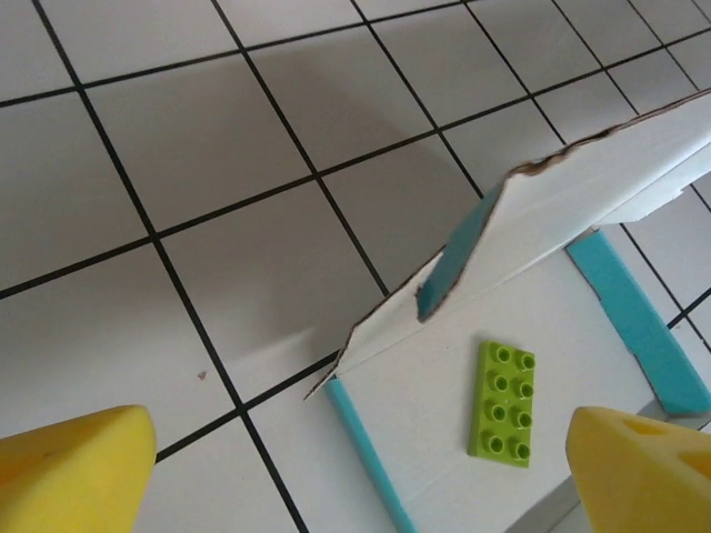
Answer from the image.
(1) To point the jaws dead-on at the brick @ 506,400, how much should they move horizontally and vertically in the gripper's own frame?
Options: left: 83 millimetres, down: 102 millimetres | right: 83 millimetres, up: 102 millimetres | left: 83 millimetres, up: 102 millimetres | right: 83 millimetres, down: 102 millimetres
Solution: right: 83 millimetres, down: 102 millimetres
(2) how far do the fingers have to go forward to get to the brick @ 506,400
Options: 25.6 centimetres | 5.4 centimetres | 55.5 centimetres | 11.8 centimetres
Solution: 11.8 centimetres
